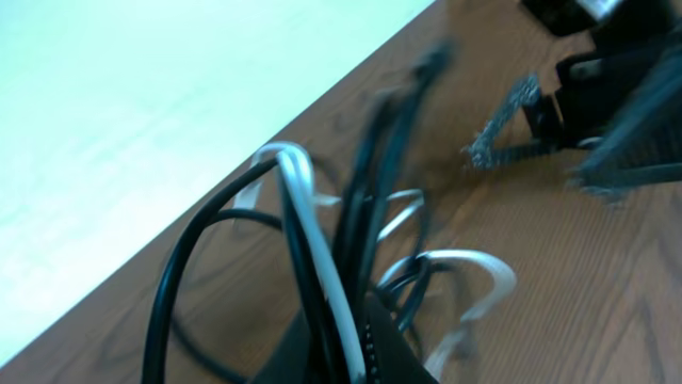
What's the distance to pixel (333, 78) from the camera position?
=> 0.665 m.
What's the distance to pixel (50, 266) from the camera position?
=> 0.398 m.
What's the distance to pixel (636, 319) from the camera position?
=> 0.330 m.
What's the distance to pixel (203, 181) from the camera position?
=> 0.521 m.
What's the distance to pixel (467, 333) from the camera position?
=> 0.345 m.
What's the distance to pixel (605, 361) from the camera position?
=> 0.312 m.
